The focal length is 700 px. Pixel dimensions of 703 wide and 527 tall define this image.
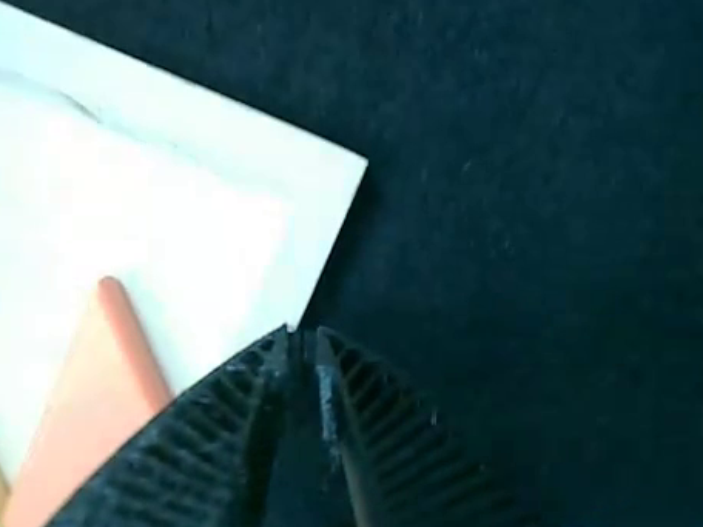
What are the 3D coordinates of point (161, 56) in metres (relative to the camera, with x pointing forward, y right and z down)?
(0.124, -0.034, -0.037)

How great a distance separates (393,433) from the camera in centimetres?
10.2

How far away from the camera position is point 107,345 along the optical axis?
0.122 m

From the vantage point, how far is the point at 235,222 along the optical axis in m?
0.126

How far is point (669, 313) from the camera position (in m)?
0.132

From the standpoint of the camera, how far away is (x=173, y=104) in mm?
121

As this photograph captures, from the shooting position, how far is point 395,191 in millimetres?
128

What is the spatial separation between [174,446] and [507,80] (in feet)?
0.273

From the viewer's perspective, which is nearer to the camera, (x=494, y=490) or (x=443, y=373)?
(x=494, y=490)

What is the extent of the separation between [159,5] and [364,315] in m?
0.066

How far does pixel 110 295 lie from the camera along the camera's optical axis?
0.123 meters

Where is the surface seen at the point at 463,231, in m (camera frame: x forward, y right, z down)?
(0.129, 0.021, -0.006)

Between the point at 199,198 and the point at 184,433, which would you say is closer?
the point at 184,433

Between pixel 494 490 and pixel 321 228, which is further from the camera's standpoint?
pixel 321 228

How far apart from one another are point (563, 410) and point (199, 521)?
0.250 ft

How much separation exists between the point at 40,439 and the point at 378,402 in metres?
0.062

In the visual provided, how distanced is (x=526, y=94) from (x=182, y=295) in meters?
0.072

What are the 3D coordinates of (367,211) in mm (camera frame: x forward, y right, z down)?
(129, 3, -10)

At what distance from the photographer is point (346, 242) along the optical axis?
129 mm

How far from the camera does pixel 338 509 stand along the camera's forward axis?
0.444 feet
